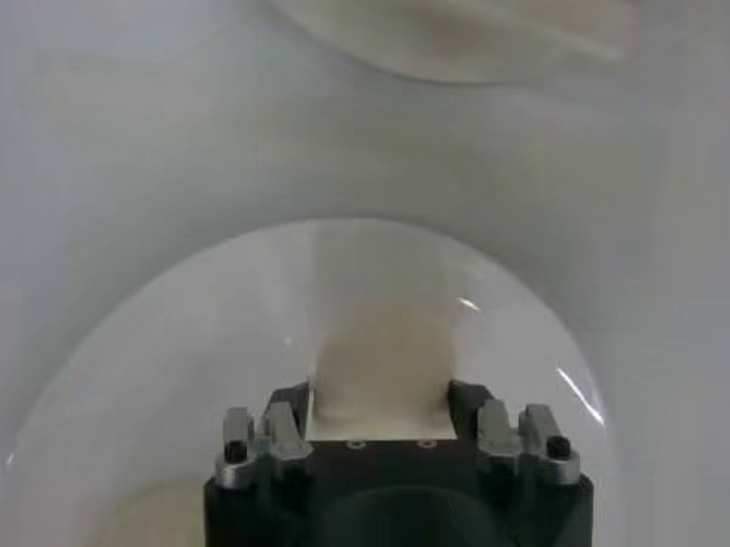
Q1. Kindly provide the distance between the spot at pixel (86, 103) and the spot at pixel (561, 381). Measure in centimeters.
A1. The distance is about 28.2cm.

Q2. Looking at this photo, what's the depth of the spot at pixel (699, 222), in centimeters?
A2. It's roughly 32.3cm from the lens.

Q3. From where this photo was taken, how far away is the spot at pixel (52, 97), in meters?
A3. The depth is 0.229m.

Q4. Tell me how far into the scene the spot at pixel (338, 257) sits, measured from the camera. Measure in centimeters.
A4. Somewhere near 23.9cm.

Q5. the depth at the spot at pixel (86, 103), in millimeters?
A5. Close to 232mm.

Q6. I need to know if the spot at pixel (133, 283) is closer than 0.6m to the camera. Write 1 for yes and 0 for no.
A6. 1

